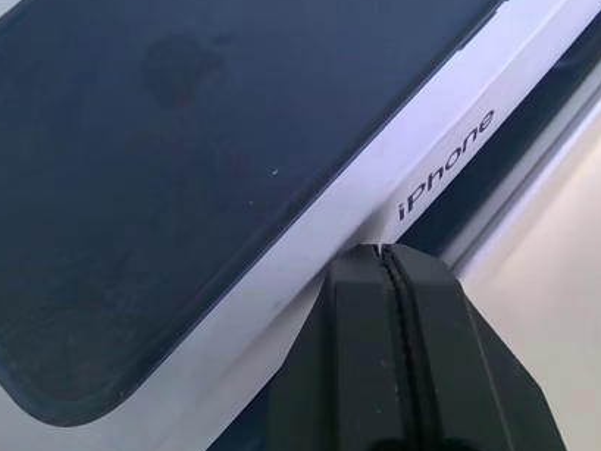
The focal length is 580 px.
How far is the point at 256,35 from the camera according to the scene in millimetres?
102

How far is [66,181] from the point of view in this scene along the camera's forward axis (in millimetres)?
97

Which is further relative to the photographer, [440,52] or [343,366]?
[440,52]

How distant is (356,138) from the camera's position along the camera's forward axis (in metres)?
0.09

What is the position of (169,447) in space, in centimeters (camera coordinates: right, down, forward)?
(-1.9, 3.2, 8.3)

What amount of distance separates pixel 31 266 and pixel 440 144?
0.07 metres

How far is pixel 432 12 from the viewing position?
99mm

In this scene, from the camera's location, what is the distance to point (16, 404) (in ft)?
0.28

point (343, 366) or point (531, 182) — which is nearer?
point (343, 366)

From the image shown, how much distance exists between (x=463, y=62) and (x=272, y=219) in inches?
1.65

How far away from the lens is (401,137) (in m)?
0.09

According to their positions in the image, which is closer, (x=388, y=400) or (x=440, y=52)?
(x=388, y=400)

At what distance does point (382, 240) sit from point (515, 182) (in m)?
0.05

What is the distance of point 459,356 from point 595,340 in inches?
3.23

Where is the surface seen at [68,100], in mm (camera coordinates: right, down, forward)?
(-40, -22, 103)

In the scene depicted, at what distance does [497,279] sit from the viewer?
0.13m

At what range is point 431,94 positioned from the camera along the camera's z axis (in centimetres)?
9.5

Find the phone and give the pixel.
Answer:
(537, 116)
